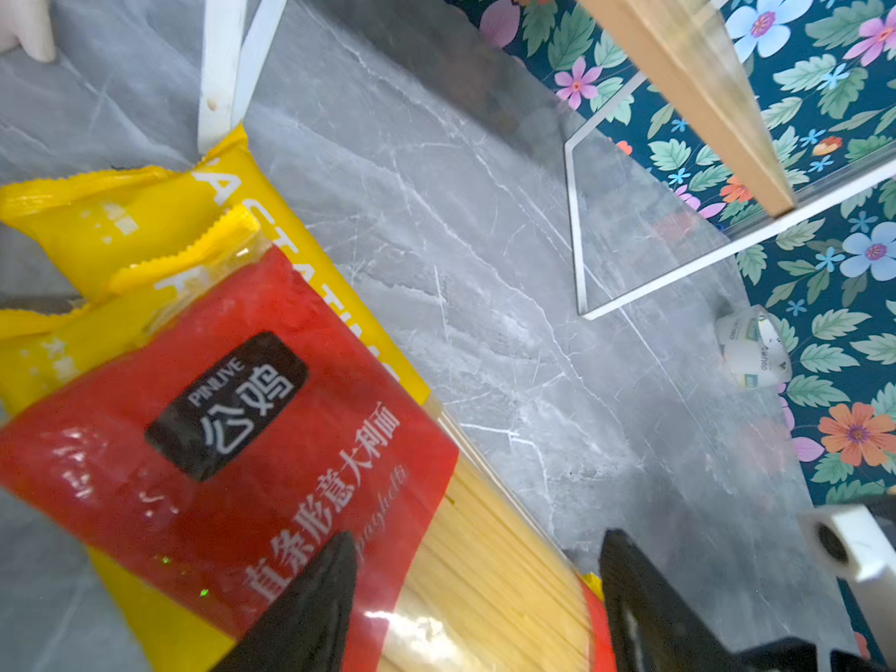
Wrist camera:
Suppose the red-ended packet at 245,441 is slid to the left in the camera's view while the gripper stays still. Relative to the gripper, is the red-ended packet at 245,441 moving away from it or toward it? away from it
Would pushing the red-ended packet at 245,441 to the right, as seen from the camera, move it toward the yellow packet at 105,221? no
